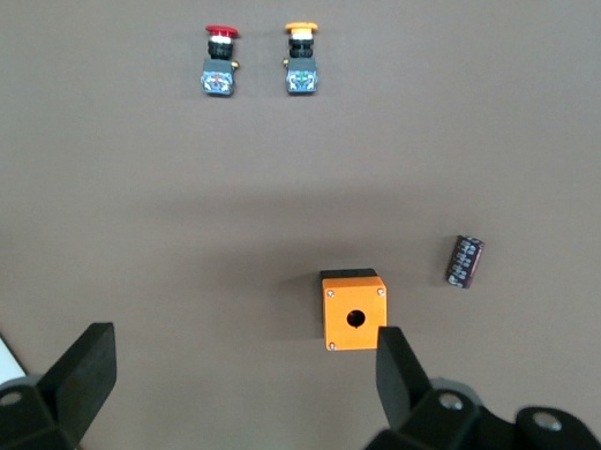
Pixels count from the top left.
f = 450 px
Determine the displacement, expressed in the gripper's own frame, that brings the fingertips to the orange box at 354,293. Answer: 10.2 cm to the right; 12.1 cm down; 34.7 cm forward
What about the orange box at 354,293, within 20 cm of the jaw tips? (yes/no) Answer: no
